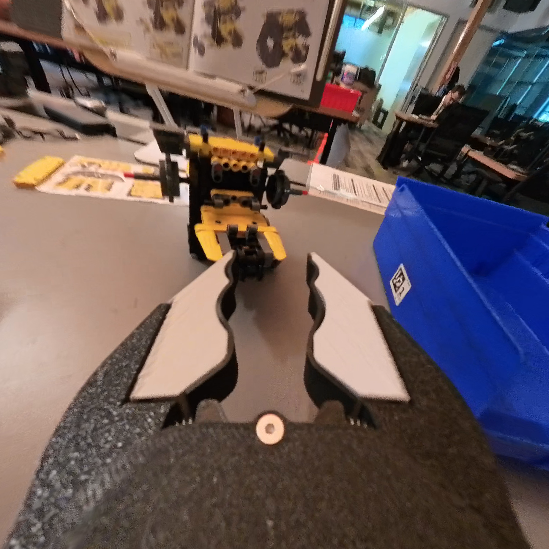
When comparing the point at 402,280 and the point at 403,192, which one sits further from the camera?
the point at 403,192

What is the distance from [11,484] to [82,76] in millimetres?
5429

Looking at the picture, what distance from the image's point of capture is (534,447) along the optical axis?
0.444ft

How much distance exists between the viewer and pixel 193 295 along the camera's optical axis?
9.7 centimetres

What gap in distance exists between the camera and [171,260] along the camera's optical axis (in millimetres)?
263

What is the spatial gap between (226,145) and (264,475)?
0.225m

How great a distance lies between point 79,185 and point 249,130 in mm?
4191

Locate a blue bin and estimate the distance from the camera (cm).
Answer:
[471, 303], 15.3 cm

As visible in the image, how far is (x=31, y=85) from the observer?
2.264m

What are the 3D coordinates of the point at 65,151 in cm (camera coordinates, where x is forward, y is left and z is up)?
(40.3, 34.9, 20.4)

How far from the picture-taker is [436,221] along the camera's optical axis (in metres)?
0.345

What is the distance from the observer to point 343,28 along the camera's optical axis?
16.120 feet

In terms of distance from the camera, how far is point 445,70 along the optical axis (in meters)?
4.683

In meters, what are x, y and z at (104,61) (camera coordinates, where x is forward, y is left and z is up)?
(0.360, 0.253, 0.315)

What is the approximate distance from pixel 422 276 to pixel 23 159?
553 mm

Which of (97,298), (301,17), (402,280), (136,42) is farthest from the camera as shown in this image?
(136,42)

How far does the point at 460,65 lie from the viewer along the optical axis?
498.0cm

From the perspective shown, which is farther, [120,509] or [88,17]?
[88,17]
